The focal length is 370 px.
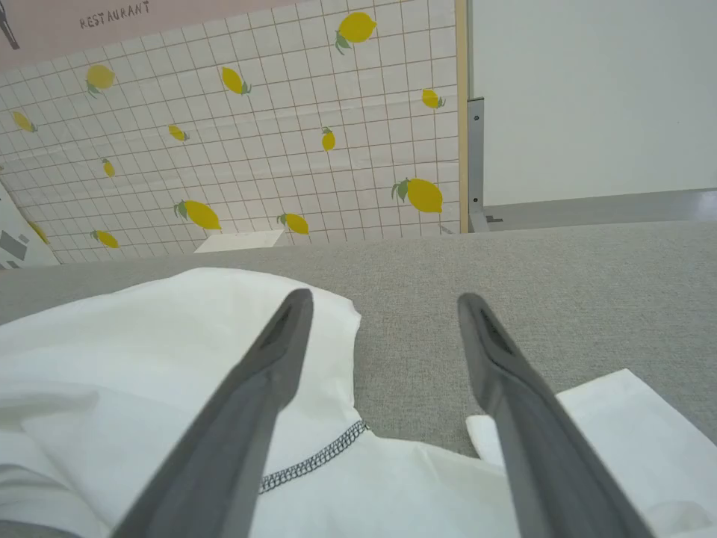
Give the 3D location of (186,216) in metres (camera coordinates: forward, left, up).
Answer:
(0.998, 0.462, 0.141)

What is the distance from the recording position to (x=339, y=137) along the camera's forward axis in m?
0.811

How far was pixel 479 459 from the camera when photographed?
165mm

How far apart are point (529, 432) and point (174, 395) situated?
0.190m

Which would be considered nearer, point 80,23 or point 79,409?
point 79,409

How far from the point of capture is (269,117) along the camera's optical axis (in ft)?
2.671

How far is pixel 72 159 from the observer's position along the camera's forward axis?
3.120ft

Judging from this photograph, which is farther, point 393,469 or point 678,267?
point 678,267

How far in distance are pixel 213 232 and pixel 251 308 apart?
85.4cm

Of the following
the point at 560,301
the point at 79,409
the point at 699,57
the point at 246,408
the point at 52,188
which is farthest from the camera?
the point at 52,188

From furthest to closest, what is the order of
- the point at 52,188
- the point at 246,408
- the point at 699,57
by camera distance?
1. the point at 52,188
2. the point at 699,57
3. the point at 246,408

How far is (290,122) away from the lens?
812 millimetres

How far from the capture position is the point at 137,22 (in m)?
0.743

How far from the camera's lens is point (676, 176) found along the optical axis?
89.9 centimetres

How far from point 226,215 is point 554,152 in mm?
863

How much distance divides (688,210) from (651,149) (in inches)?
8.62

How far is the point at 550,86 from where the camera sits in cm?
83.7

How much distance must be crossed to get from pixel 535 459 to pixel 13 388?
247 millimetres

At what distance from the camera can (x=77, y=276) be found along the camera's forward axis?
43.8cm

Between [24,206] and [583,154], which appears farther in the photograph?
[24,206]

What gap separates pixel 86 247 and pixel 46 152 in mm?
295

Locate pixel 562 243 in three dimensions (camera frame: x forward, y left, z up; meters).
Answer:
(0.322, -0.182, 0.023)

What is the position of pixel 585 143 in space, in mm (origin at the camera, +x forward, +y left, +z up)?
(893, -567, 315)
